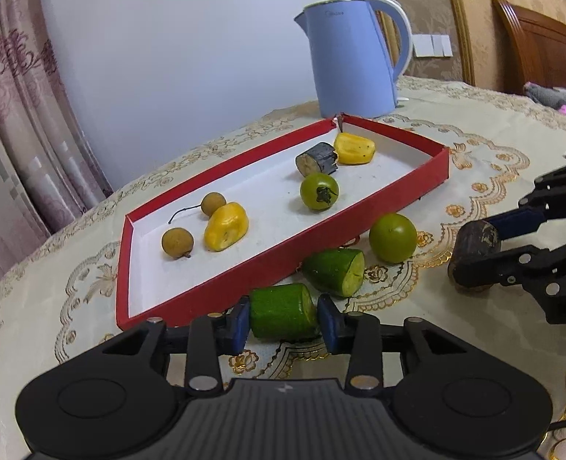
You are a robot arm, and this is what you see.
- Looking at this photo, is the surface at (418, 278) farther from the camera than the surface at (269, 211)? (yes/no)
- no
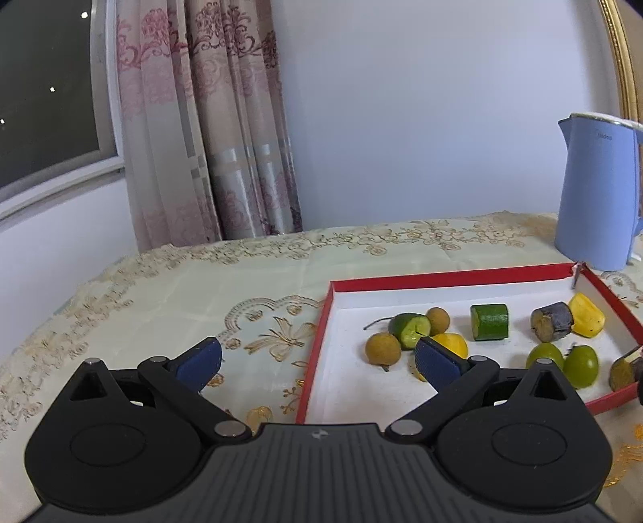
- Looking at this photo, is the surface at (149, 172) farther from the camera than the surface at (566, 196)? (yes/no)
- yes
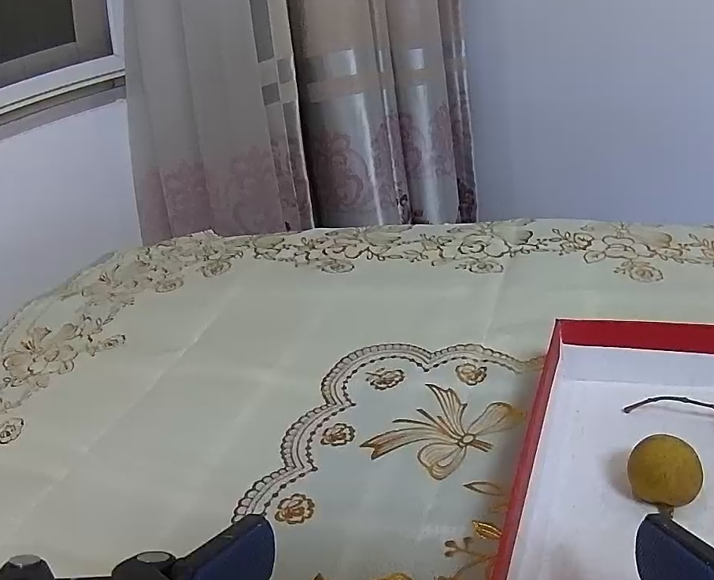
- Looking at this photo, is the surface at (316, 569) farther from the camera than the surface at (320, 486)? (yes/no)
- no
